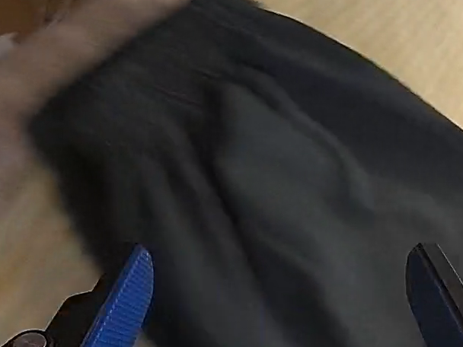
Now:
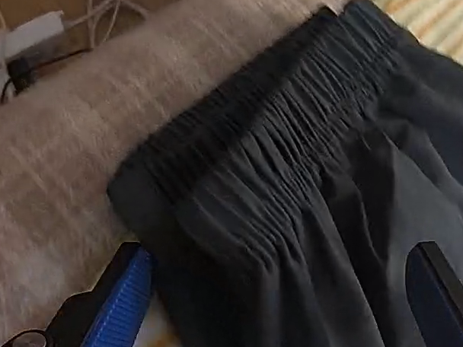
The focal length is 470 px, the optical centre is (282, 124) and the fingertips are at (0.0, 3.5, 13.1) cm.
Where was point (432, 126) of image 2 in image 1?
[276, 70]
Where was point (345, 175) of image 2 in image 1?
[195, 106]
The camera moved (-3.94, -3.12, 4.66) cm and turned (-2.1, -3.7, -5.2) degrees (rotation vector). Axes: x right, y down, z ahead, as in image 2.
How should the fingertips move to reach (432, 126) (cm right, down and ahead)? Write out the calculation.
Match in image 1: (276, 70)
Lens distortion: small
With the camera's turn undone = (276, 70) rotated by (2.1, 3.7, 5.2) degrees = (312, 53)
Shift in x = 312 − 432 = -120 px
Pixels from centre = 312 − 282 = 30 px
Depth = (focal length × move right − pixels from centre × move ahead) / shift = (470 × (-3.94) − 30 × 4.66) / (-120) = (-1851.8 − 139.8) / (-120) = -1991.6 / (-120) = 16.6 cm
Right of the camera ≈ 5.5 cm
Down from the camera ≈ 0.1 cm
Offset = (right, down, depth) − fingertips = (5.5, 0.1, 16.6) − (0.0, 3.5, 13.1) = (5.5, -3.4, 3.5) cm
Between the fingers? no
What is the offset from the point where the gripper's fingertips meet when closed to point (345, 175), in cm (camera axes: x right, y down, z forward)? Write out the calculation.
Match in image 1: (195, 106)
Lens distortion: small
With the camera's turn undone = (195, 106) rotated by (2.1, 3.7, 5.2) degrees = (229, 83)
Shift in x = 229 − 345 = -116 px
Pixels from centre = 229 − 282 = -53 px
Depth = (focal length × move right − pixels from centre × move ahead) / shift = (470 × (-3.94) − (-53) × 4.66) / (-116) = (-1851.8 − (-246.98)) / (-116) = -1604.82 / (-116) = 13.8 cm
Right of the camera = (x − centre x) × depth / focal length = (345 − 282) × 13.8 / 470 = 1.8 cm
Down from the camera = (y − centre y) × depth / focal length = (175 − 124) × 13.8 / 470 = 1.5 cm
Offset = (right, down, depth) − fingertips = (1.8, 1.5, 13.8) − (0.0, 3.5, 13.1) = (1.8, -2.0, 0.7) cm
Between the fingers? maybe
